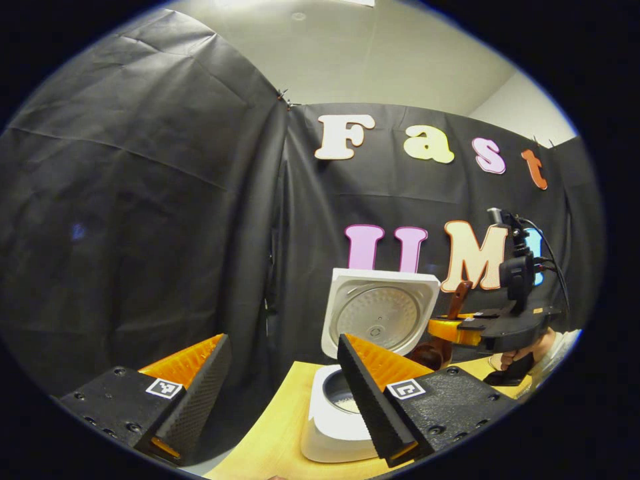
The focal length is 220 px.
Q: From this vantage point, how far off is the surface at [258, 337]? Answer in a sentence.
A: Seen from the camera, the surface at [258, 337] lies at a depth of 0.722 meters.
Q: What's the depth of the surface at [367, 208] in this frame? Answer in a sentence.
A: The distance between the lens and the surface at [367, 208] is 0.810 meters.
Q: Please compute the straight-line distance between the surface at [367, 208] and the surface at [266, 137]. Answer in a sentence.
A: Measured point to point, the surface at [367, 208] and the surface at [266, 137] are 0.522 meters apart.
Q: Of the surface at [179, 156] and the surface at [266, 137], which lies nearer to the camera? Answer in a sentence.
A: Of the surface at [179, 156] and the surface at [266, 137], the lower depth value goes to the surface at [179, 156].
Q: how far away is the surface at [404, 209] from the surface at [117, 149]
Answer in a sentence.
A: Measured point to point, the surface at [117, 149] and the surface at [404, 209] are 0.867 meters apart.
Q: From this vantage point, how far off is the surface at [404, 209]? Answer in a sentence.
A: Looking through the camera, the surface at [404, 209] is about 0.769 meters away.
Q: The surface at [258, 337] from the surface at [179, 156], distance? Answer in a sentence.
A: The surface at [179, 156] lies at a distance from the surface at [258, 337] of about 0.742 meters.
